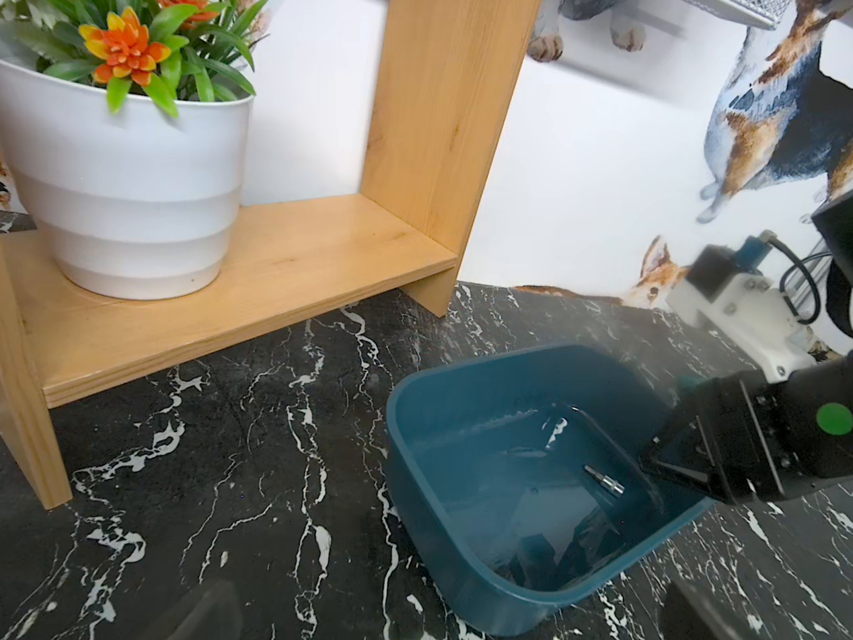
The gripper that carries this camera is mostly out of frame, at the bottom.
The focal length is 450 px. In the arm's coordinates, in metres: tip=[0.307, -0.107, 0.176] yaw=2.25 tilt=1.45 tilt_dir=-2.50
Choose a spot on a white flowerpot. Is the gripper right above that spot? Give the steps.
White flowerpot: at (128, 183)
Going straight down, the gripper lands: below the picture
Gap right in the picture: about -0.165 m
Gap up in the picture: about 0.177 m
Picture right, in the arm's axes = (cos(yaw), sin(yaw)) = (cos(2.25), sin(2.25)) = (-0.628, 0.778)
Picture up, in the arm's axes = (-sin(yaw), cos(yaw)) = (-0.778, -0.628)
Move = gap right * picture right + gap up * picture up = -0.165 * (-0.628, 0.778) + 0.177 * (-0.778, -0.628) = (-0.034, -0.240) m
Target = tip + move = (0.307, -0.107) + (-0.034, -0.240) = (0.273, -0.347) m
Length of the move = sqrt((-0.034)^2 + (-0.240)^2) = 0.242 m
Lined up (within 0.02 m)? 0.242 >= 0.02, so no
